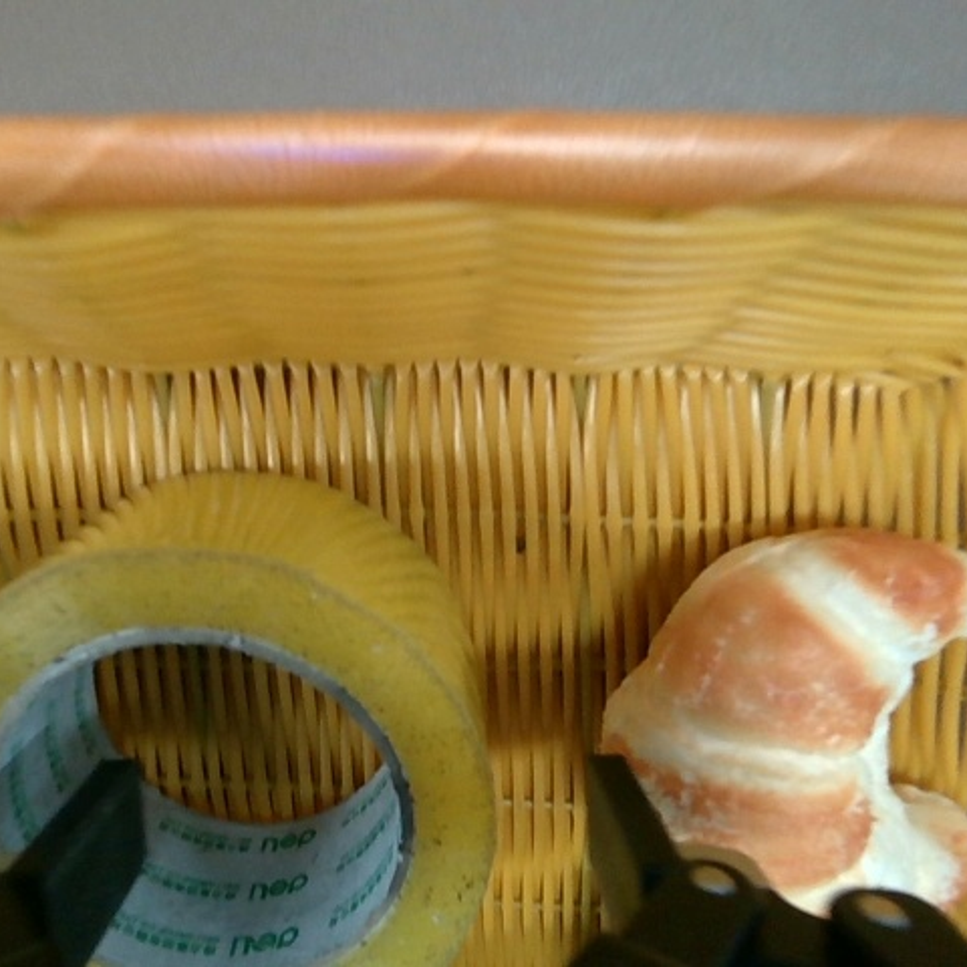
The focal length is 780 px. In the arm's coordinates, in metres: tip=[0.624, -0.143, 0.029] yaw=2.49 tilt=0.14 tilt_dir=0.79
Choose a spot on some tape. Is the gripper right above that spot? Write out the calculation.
Tape: at (202, 605)
Spot straight below the gripper: (373, 703)
Offset right in the picture ≈ -0.024 m
Offset up in the picture ≈ 0.048 m
Picture right, in the arm's axes = (cos(yaw), sin(yaw)) = (cos(2.49), sin(2.49)) = (-0.795, 0.606)
Picture up, in the arm's axes = (-sin(yaw), cos(yaw)) = (-0.606, -0.795)
Move = offset right * picture right + offset up * picture up = -0.024 * (-0.795, 0.606) + 0.048 * (-0.606, -0.795) = (-0.010, -0.053) m
Goal = tip + move = (0.624, -0.143) + (-0.010, -0.053) = (0.614, -0.196) m
Length of the move = sqrt((-0.010)^2 + (-0.053)^2) = 0.054 m
Lined up (within 0.02 m)? 0.054 >= 0.02, so no
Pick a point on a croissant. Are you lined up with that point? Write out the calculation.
Croissant: at (796, 685)
Spot straight below the gripper: (373, 703)
Offset right in the picture ≈ 0.082 m
Offset up in the picture ≈ 0.026 m
Picture right, in the arm's axes = (cos(yaw), sin(yaw)) = (cos(2.49), sin(2.49)) = (-0.795, 0.606)
Picture up, in the arm's axes = (-sin(yaw), cos(yaw)) = (-0.606, -0.795)
Move = offset right * picture right + offset up * picture up = 0.082 * (-0.795, 0.606) + 0.026 * (-0.606, -0.795) = (-0.081, 0.029) m
Goal = tip + move = (0.624, -0.143) + (-0.081, 0.029) = (0.543, -0.114) m
Length of the move = sqrt((-0.081)^2 + 0.029^2) = 0.086 m
Lined up (within 0.02 m)? 0.086 >= 0.02, so no
